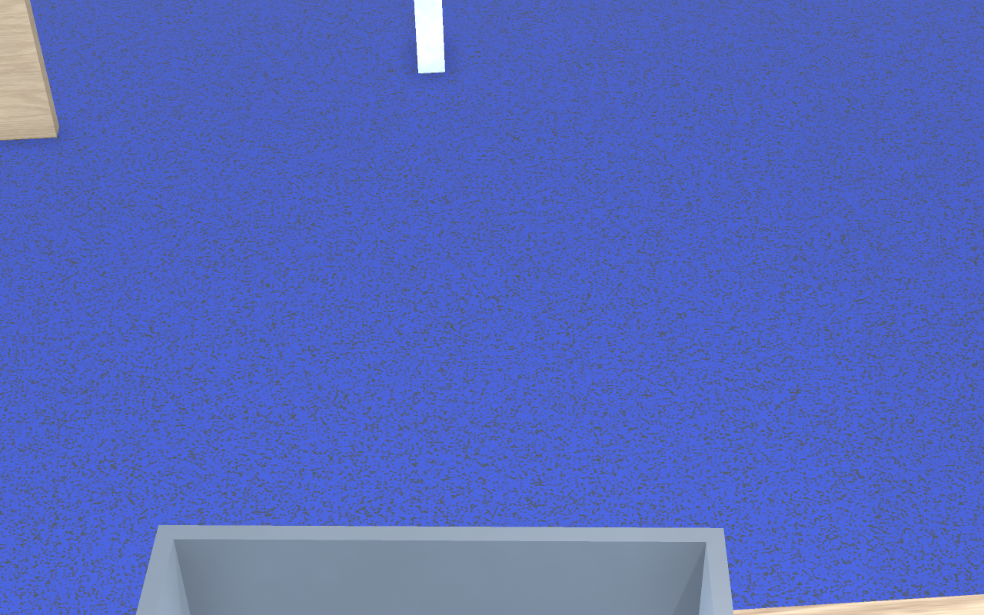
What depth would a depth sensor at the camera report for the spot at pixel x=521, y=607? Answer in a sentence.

From the lens, the spot at pixel x=521, y=607 is about 858 millimetres away.

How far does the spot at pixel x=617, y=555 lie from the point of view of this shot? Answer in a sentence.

The depth of the spot at pixel x=617, y=555 is 829 millimetres.

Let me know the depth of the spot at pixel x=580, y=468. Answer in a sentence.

Measured from the camera, the spot at pixel x=580, y=468 is 2132 millimetres away.

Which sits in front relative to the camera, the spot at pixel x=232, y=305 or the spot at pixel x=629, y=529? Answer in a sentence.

Between the spot at pixel x=232, y=305 and the spot at pixel x=629, y=529, the lens is nearest to the spot at pixel x=629, y=529.

